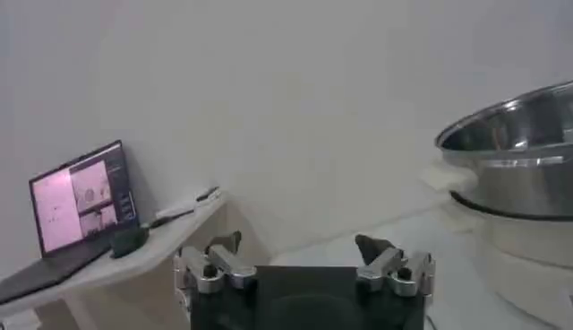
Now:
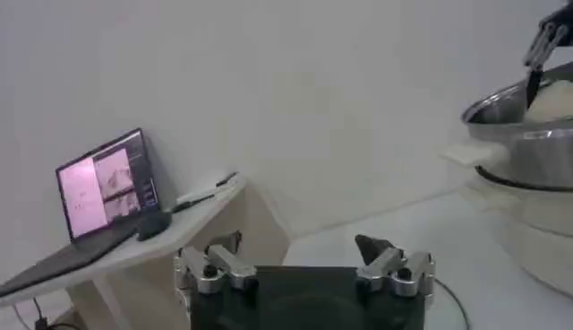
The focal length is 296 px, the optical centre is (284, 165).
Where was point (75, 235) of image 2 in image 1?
[47, 251]
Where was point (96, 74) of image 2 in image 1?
[76, 85]
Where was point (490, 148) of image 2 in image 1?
[460, 174]
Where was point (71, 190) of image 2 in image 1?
[44, 203]
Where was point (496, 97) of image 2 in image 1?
[466, 122]
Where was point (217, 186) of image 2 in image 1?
[197, 200]
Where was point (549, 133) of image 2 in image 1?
[515, 162]
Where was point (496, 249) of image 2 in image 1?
[470, 270]
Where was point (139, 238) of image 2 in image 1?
[114, 255]
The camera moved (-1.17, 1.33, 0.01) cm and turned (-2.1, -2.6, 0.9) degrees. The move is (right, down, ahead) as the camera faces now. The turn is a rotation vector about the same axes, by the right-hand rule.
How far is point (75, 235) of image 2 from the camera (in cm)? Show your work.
In image 1: (47, 251)
Lens distortion: small
Corrected for the turn = (47, 251) rotated by (2.1, 2.6, -0.9) degrees = (72, 240)
Parallax in y = 240 - 235 = 5 px, too small to triangulate
Depth ≈ 92.0 cm
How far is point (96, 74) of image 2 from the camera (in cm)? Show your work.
In image 1: (76, 85)
Lens distortion: small
Corrected for the turn = (76, 85) rotated by (2.1, 2.6, -0.9) degrees = (92, 79)
Parallax in y = 79 - 74 = 5 px, too small to triangulate
Depth ≈ 86.7 cm
